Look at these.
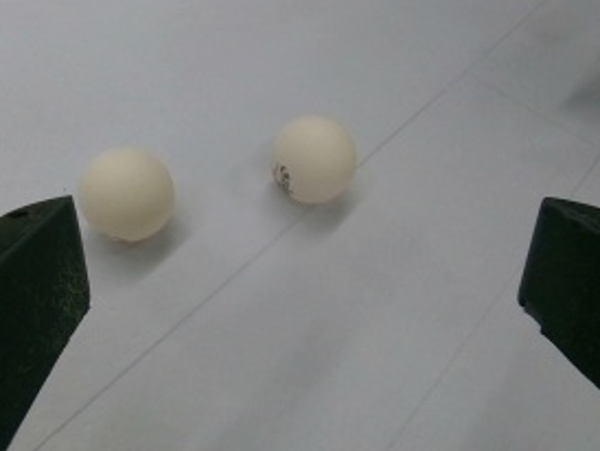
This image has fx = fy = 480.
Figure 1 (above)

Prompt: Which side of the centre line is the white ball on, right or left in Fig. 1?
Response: left

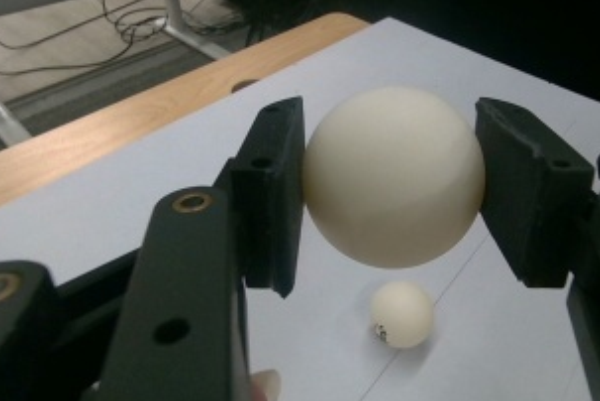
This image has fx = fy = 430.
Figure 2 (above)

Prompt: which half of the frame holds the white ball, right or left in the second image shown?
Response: right

